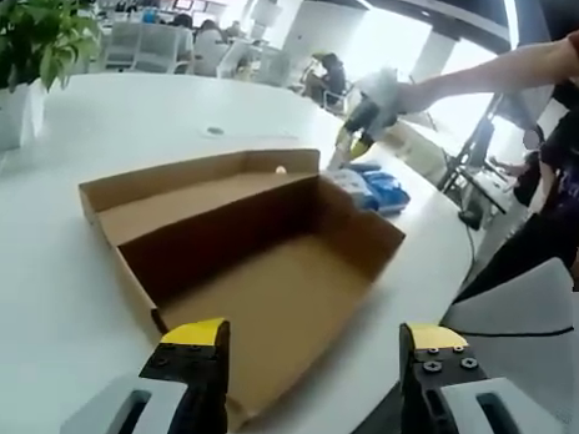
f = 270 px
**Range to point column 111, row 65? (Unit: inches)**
78.4 in or so.

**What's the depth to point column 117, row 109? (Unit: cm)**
The depth is 52.1 cm.

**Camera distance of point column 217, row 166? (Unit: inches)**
16.2 in or so.

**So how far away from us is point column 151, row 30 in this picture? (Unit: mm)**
Looks like 1698 mm.

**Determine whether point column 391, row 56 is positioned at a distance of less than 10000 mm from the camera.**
yes

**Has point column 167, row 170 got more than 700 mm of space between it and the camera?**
no

